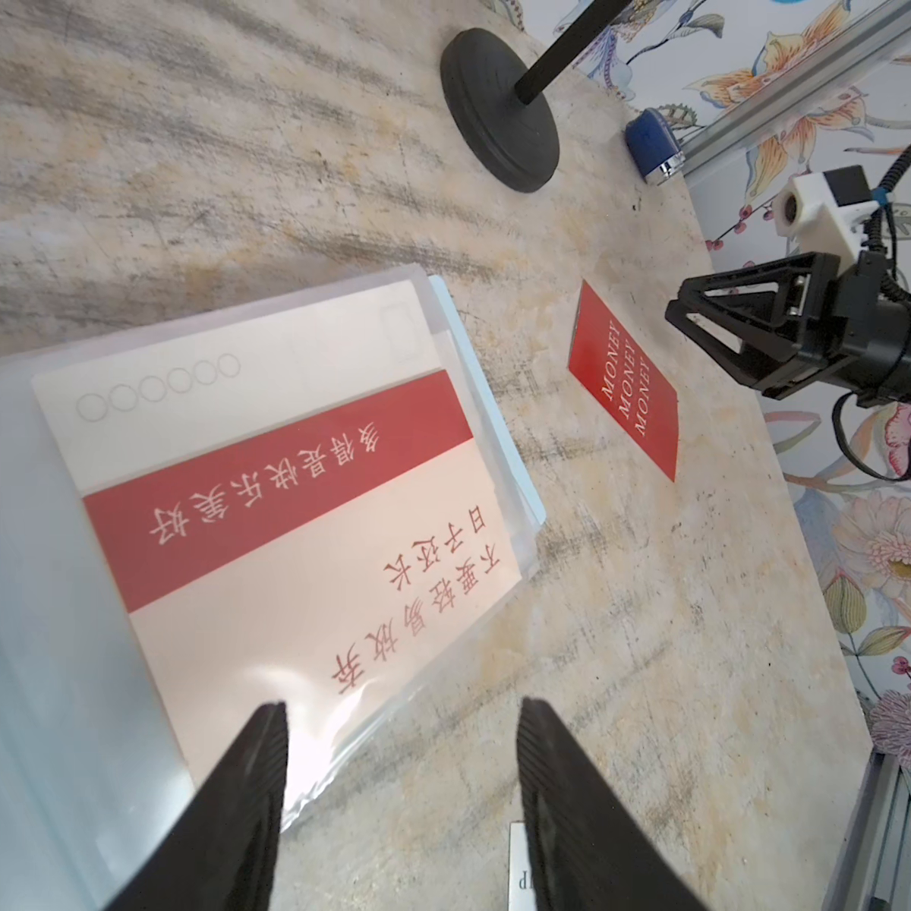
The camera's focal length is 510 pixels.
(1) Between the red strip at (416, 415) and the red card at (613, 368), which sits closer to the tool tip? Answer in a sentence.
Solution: Of the red strip at (416, 415) and the red card at (613, 368), the one closer to the gripper's fingertips is the red strip.
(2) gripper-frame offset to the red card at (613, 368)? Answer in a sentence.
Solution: The TCP reaches the red card at (613, 368) after a tool-frame translation of 159 mm right, 41 mm down and 312 mm forward.
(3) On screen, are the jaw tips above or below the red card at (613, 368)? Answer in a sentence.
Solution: The jaw tips appear below the red card at (613, 368) in the picture.
